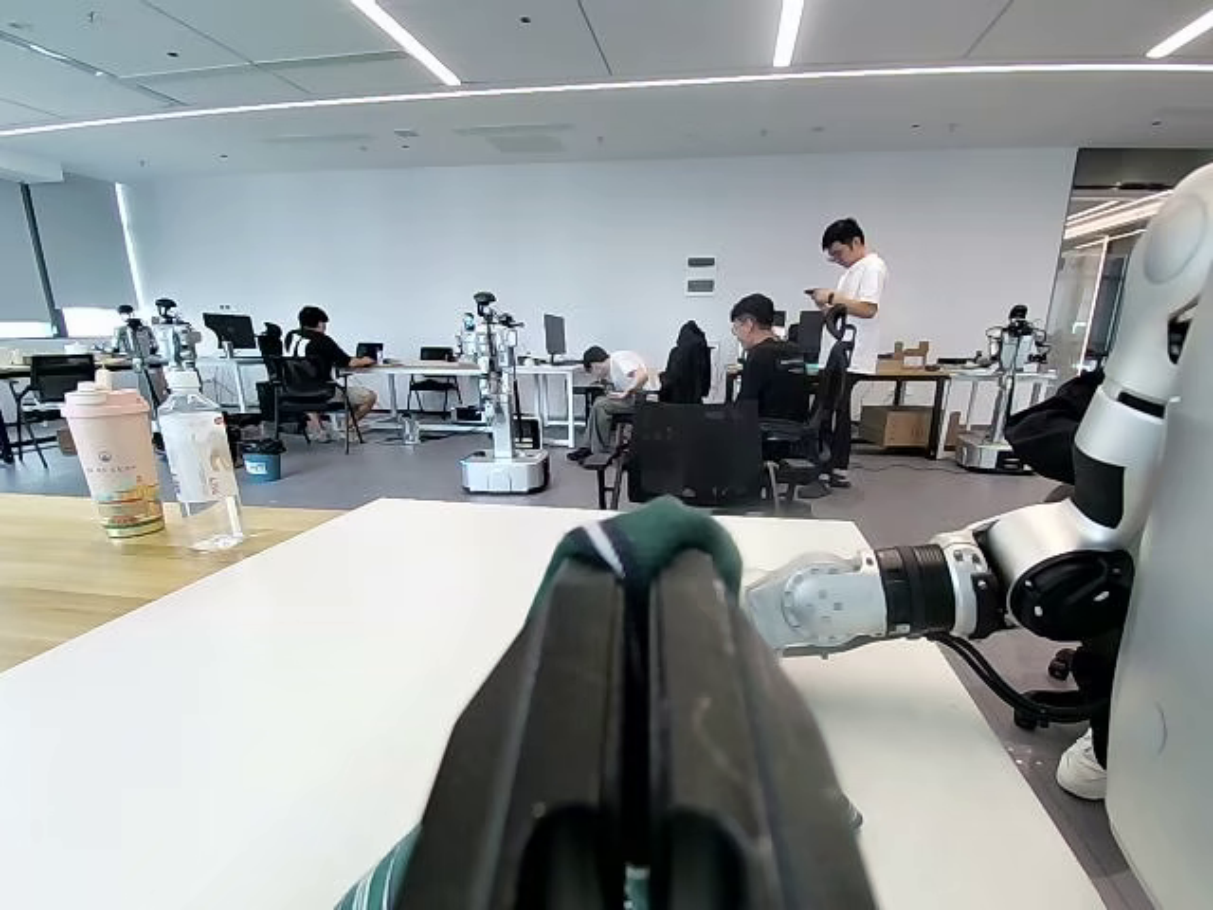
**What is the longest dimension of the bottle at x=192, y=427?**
21.6 centimeters

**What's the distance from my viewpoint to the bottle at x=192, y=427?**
63.2 centimeters

